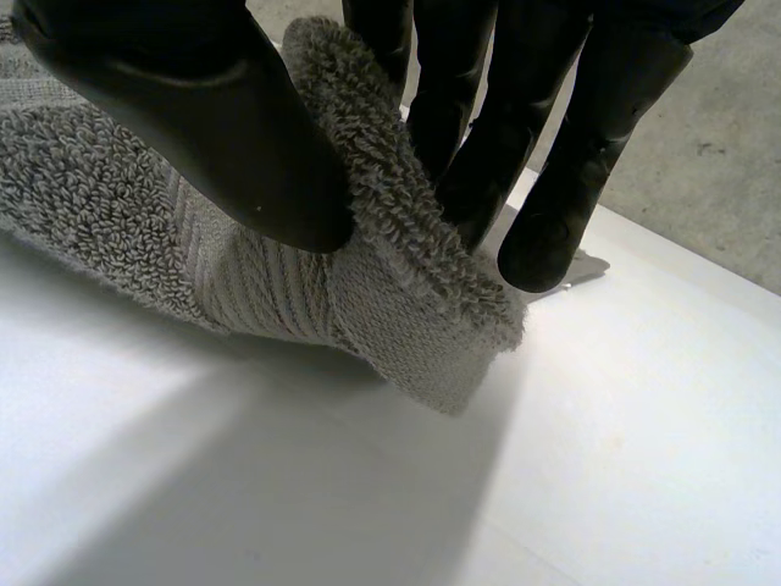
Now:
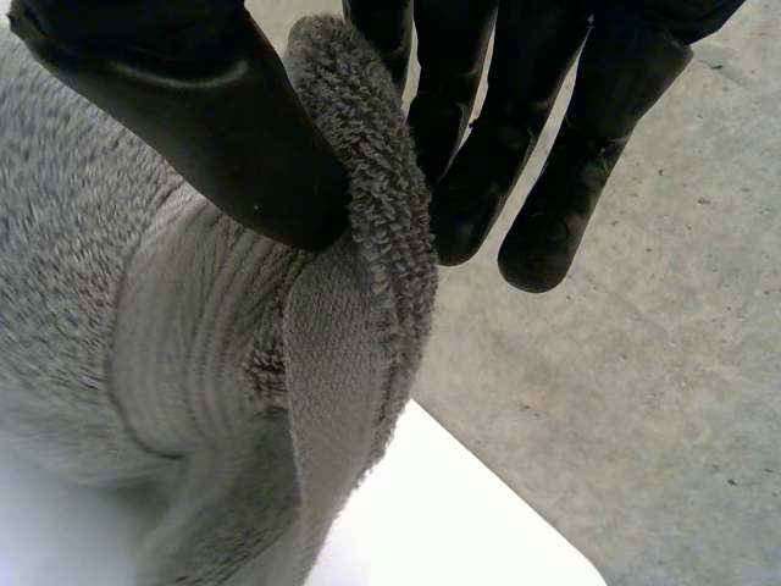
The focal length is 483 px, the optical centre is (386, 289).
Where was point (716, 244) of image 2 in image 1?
out of view
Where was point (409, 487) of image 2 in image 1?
[601, 244]
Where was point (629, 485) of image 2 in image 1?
out of view
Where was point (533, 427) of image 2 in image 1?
[719, 169]
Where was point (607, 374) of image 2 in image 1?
out of view
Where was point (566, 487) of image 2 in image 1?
[771, 231]
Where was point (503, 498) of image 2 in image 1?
[694, 260]
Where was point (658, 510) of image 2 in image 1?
out of view
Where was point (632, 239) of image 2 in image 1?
out of view
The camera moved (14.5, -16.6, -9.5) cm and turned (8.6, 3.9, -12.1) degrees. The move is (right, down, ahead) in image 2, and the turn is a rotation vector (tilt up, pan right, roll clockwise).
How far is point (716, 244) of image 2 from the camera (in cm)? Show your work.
Match in image 1: out of view, so can't triangulate
Depth ~ 54.8 cm
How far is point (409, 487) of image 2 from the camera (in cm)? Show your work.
Match in image 1: (601, 244)
Lens distortion: small
Corrected for the turn = (601, 244) rotated by (-8.6, -3.9, 12.1) degrees = (561, 358)
Shift in x = 561 - 409 = 152 px
Pixels from centre = 561 - 386 = 175 px
Depth = (focal length * move right - pixels from centre * move ahead) / shift = (483 * 14.5 - 175 * (-9.5)) / 152 = (7003.5 - (-1662.5)) / 152 = 8666 / 152 = 57.0 cm
